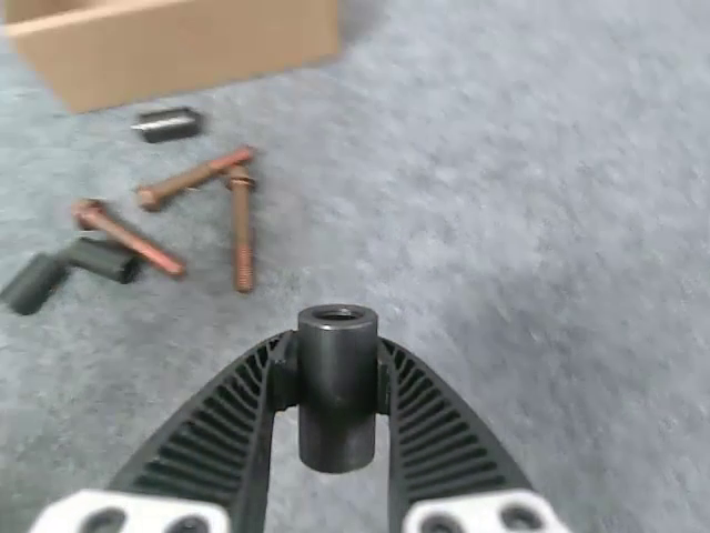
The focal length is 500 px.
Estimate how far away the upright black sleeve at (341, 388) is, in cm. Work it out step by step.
True size ≈ 1.9 cm
Edge pixels: (297, 388), (377, 388)
Apparent size = 377 - 297 = 80 px
Distance from the camera = focal length · true size / apparent size = 500 · 1.9 / 80 = 11.9 cm
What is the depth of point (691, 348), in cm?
26.6
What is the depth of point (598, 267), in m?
0.283
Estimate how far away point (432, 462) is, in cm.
8.8
